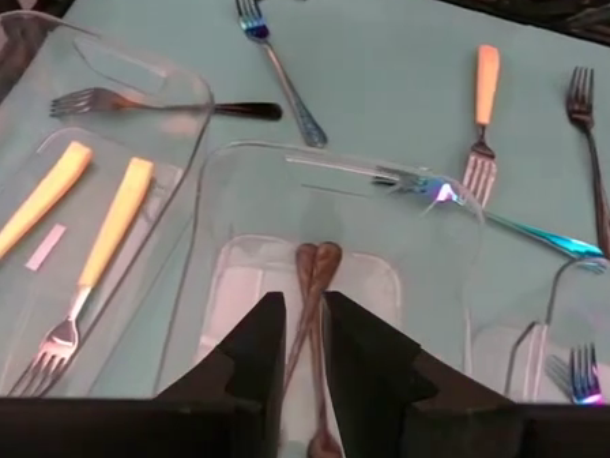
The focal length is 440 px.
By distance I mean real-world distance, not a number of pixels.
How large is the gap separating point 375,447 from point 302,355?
0.26m

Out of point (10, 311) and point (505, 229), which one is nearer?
point (10, 311)

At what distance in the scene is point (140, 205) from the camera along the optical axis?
350 millimetres

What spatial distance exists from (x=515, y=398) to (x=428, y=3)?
41.7cm

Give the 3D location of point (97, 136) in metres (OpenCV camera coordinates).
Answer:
(-0.184, -0.081, 0.372)

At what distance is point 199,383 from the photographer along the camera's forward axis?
61 millimetres

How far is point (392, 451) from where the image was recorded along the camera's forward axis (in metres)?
0.07

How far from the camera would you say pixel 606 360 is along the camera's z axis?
36.4 cm

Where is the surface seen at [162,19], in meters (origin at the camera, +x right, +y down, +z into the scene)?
(-0.148, -0.217, 0.444)

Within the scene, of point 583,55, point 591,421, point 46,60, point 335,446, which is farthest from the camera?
point 583,55

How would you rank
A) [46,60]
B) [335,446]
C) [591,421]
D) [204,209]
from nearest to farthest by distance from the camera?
[591,421] → [335,446] → [204,209] → [46,60]

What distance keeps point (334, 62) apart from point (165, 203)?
0.755ft

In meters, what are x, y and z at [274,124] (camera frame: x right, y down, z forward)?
(-0.029, -0.097, 0.409)

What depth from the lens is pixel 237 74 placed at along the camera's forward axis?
428mm

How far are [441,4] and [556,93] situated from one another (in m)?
0.16

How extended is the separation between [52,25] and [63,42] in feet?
0.09

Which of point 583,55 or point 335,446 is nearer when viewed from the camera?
point 335,446

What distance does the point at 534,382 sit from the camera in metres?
0.35

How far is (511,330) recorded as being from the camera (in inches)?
14.25

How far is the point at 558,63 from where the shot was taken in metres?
0.50

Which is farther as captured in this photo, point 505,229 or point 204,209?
point 505,229

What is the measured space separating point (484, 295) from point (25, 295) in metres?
0.36

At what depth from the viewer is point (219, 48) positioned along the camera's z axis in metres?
0.44
